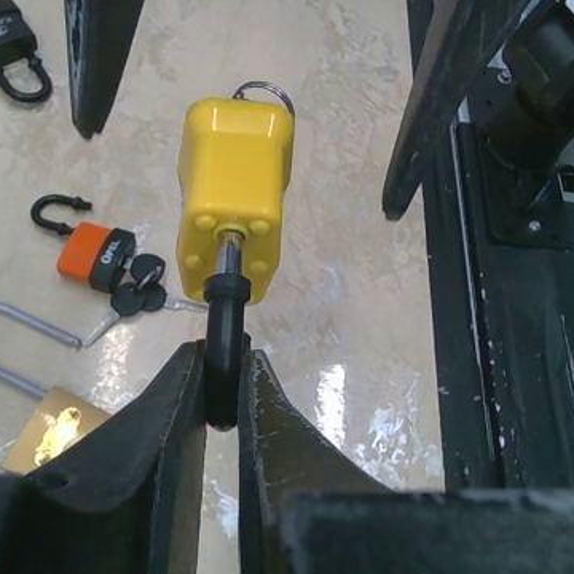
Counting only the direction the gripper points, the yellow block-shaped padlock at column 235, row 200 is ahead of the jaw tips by 1.0 in.
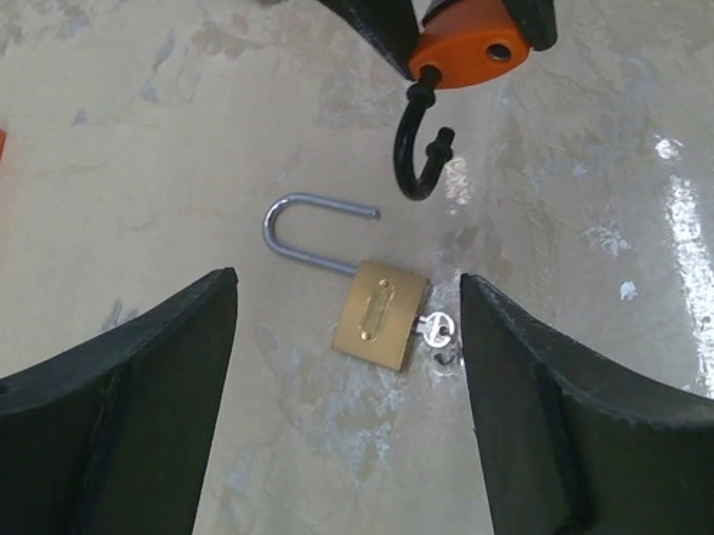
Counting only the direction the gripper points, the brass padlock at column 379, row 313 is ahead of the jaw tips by 3.5 in.
